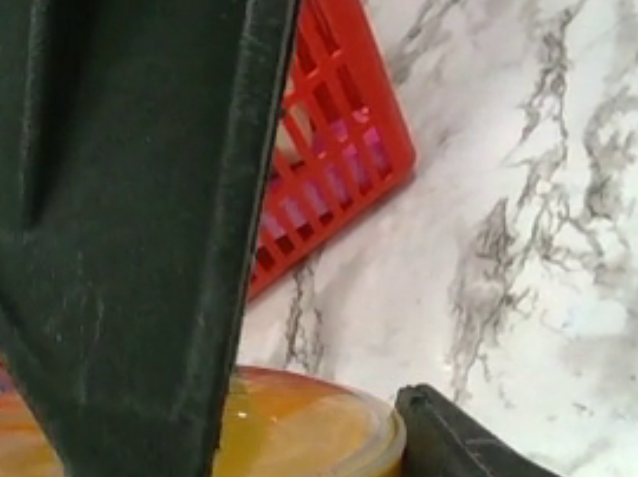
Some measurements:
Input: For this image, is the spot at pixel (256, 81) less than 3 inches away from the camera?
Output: no
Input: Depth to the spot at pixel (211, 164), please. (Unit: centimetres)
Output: The camera is 9.7 centimetres from the spot at pixel (211, 164).
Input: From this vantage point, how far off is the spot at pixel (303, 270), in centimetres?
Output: Approximately 56.0 centimetres.
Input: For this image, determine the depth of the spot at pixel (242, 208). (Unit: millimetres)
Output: Its depth is about 95 millimetres.
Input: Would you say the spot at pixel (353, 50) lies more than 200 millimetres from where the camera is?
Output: yes
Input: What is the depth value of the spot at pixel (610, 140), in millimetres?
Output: The depth is 518 millimetres.
